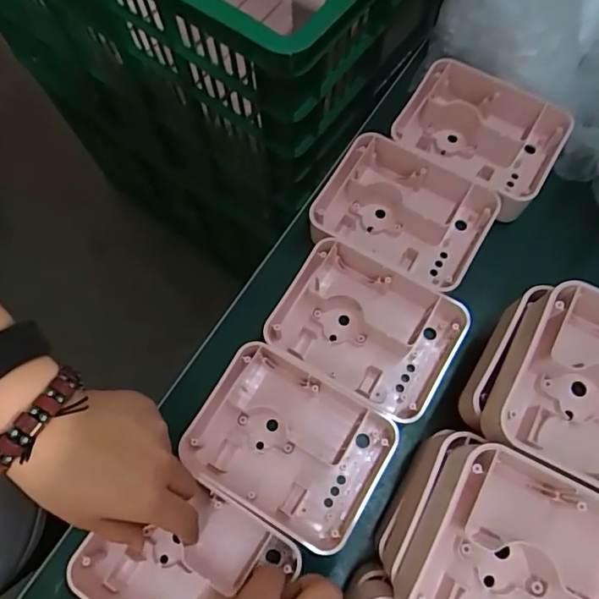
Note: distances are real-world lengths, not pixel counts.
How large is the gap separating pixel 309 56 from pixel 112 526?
1.255 ft

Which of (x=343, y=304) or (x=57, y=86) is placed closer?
(x=343, y=304)

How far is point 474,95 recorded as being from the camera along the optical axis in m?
0.45

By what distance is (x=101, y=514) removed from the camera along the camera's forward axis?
290 millimetres

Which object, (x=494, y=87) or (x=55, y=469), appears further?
(x=494, y=87)

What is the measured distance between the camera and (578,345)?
12.43 inches

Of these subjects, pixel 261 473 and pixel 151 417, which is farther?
pixel 261 473

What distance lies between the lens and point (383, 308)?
41.9 cm

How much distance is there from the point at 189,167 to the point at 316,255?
0.46 m

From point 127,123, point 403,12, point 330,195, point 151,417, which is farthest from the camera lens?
point 127,123

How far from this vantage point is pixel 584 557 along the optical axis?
0.28 metres

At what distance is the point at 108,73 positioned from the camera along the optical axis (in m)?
0.71

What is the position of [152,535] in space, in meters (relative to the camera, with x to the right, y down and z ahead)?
(-0.104, 0.167, 0.366)

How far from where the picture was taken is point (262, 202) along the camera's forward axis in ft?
2.44

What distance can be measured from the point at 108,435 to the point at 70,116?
876 millimetres

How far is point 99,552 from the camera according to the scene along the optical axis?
35.7 centimetres

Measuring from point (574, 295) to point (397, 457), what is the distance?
17.3 cm

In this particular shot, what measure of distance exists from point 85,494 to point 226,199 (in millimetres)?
588

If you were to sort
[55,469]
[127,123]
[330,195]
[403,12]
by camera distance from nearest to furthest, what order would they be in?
[55,469] → [330,195] → [403,12] → [127,123]

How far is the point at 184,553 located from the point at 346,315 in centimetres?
20.9

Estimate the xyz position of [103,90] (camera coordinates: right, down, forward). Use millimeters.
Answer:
(-290, -309, 767)

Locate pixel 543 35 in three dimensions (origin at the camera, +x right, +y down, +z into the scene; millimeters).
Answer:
(195, -210, 412)

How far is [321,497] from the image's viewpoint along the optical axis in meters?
0.37
